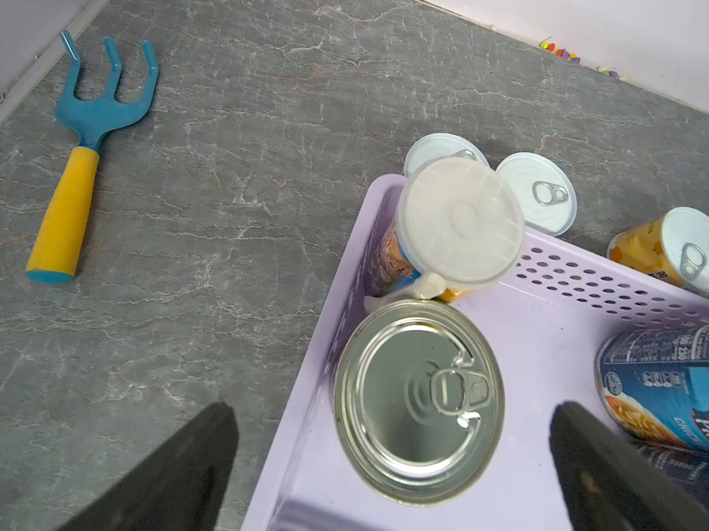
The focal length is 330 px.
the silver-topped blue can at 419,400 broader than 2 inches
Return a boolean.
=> True
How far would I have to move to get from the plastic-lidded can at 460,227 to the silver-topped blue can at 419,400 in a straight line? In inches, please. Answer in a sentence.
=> The direct distance between the plastic-lidded can at 460,227 and the silver-topped blue can at 419,400 works out to 3.0 inches.
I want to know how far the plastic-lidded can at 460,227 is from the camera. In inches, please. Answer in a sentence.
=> From the viewpoint of this photo, the plastic-lidded can at 460,227 is 6.3 inches away.
